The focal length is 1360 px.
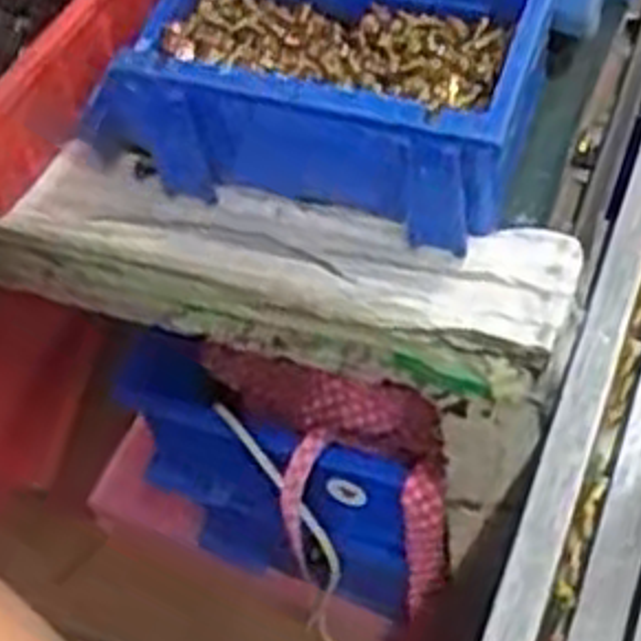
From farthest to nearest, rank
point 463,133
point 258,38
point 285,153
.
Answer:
point 258,38, point 285,153, point 463,133

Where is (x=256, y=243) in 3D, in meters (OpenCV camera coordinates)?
(-0.023, -0.028, 0.488)

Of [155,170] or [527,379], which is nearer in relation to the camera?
[527,379]

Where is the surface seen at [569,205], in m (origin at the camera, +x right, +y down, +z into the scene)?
(0.092, -0.042, 0.496)

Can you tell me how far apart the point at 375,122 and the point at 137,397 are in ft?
0.92

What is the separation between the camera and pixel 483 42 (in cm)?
49.5

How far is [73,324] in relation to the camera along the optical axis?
77.5cm

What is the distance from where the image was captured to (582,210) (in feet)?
1.65

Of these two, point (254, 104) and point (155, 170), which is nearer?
point (254, 104)

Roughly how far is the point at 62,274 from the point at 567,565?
214 mm

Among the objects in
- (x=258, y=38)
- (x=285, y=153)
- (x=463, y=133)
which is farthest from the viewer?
(x=258, y=38)

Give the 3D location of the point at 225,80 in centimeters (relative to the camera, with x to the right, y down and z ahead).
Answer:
(-3.1, -7.9, 44.3)

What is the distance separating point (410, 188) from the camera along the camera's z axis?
1.486 ft

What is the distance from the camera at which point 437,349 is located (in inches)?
18.09

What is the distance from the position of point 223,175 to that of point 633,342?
0.524 feet

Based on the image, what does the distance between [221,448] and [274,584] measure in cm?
15.4

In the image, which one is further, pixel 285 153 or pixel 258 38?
pixel 258 38

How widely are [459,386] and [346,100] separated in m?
0.11

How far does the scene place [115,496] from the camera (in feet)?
2.63

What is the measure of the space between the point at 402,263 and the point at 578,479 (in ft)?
0.31

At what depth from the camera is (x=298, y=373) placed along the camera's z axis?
0.69 metres

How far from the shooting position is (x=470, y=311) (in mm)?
458

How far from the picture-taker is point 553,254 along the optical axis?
18.46 inches
